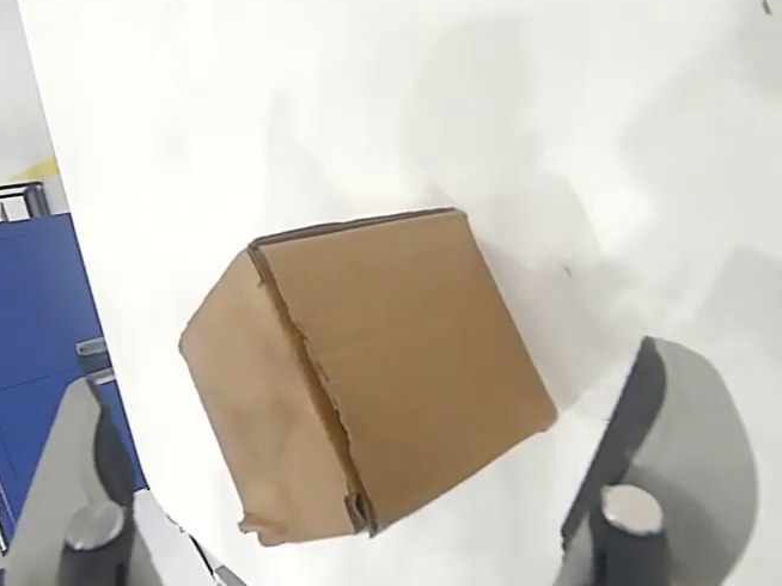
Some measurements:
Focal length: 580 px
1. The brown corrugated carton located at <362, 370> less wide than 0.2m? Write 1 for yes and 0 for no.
1
